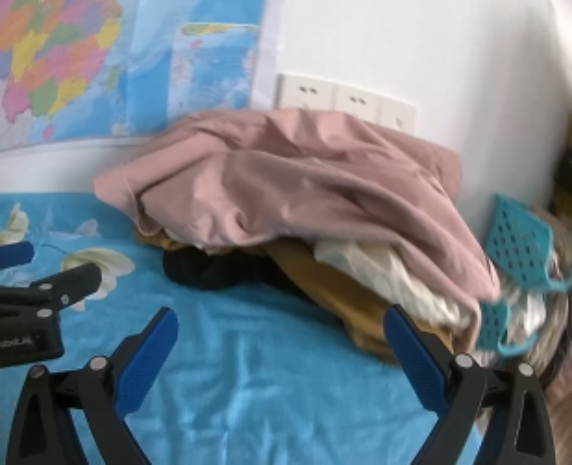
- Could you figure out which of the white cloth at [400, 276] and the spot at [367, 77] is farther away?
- the spot at [367, 77]
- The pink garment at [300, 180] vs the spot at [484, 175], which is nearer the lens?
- the pink garment at [300, 180]
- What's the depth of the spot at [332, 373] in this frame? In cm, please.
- 24.6 cm
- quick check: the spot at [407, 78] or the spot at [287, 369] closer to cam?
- the spot at [287, 369]
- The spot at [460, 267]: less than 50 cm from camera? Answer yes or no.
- yes
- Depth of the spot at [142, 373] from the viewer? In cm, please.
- 6.9 cm
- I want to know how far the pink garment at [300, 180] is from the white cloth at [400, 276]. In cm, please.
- 14.2 cm
